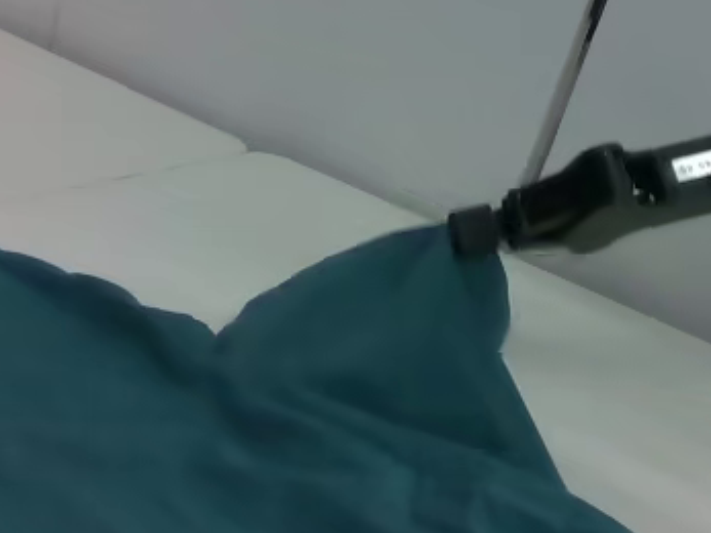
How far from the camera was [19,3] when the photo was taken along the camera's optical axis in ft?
3.183

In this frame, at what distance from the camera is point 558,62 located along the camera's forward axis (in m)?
0.812

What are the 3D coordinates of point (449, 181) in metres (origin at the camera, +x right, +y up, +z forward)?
(0.065, 0.059, 0.857)

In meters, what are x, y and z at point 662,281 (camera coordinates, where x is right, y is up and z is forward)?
(0.201, -0.010, 0.815)

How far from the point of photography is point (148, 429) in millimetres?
453

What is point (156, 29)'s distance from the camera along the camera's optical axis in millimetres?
928

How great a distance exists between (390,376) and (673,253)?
0.347 meters

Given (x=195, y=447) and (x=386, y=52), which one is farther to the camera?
(x=386, y=52)

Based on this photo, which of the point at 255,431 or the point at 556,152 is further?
the point at 556,152

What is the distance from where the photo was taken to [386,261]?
1.868 feet

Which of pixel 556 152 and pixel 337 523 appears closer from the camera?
pixel 337 523

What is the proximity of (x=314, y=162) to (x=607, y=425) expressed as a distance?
0.351 meters

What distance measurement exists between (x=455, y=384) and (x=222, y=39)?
461mm

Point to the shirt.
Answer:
(42, 447)

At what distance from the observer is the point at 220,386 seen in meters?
0.489

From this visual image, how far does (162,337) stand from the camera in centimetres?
51.1

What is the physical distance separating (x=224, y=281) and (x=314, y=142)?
28.3cm

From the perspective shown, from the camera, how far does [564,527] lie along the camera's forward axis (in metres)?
0.455
